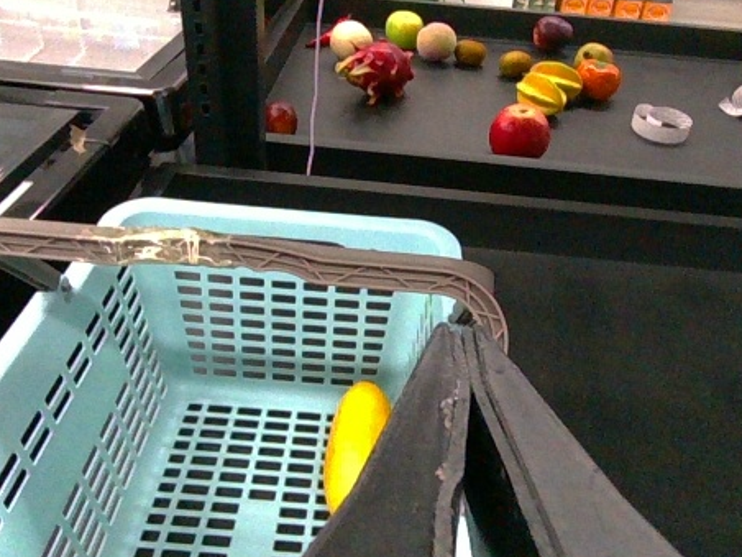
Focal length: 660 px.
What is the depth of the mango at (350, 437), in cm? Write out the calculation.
Physical size: about 9.8 cm
Endpoints: (324, 491), (377, 385)
Size in the image = sqrt((377 - 324)^2 + (491 - 385)^2) = 119 px
Distance = focal length * physical size / size in the image = 660 * 9.8 / 119 = 54.4 cm
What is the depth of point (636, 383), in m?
0.679
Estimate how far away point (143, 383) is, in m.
0.555
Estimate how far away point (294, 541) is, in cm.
50.7
